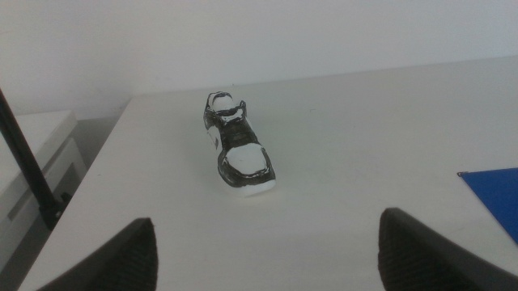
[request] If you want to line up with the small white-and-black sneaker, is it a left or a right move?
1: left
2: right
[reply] 1
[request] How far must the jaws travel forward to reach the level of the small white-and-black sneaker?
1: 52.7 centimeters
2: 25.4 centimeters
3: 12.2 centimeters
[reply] 2
